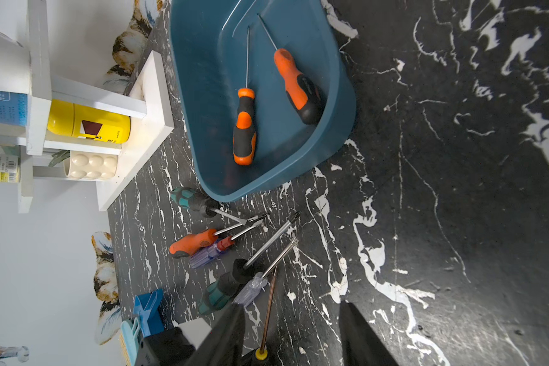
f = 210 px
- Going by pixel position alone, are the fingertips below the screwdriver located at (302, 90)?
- yes
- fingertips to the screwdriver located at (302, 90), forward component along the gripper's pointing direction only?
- roughly 5.5 in
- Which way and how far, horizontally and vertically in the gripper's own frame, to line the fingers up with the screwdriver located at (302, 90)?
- right: 0.3 in, then up: 3.1 in
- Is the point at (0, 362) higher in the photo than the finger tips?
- no
